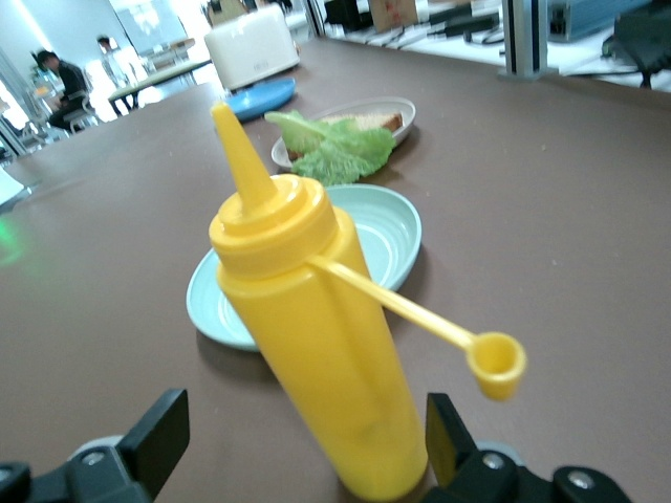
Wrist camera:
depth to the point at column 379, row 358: 0.136 m
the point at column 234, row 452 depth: 0.231 m
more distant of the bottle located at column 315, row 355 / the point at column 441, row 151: The point at column 441, row 151
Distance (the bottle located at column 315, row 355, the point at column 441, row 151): 0.385 m
